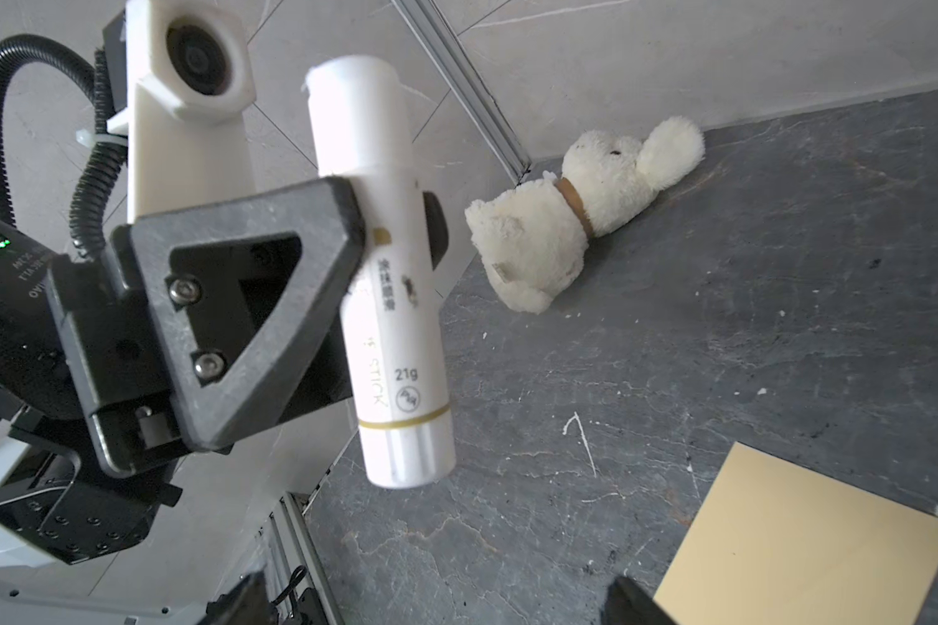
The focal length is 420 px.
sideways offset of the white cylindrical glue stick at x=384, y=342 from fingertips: left: 0.011 m
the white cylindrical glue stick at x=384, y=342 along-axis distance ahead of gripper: 0.025 m
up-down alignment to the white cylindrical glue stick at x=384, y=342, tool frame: up: 0.047 m
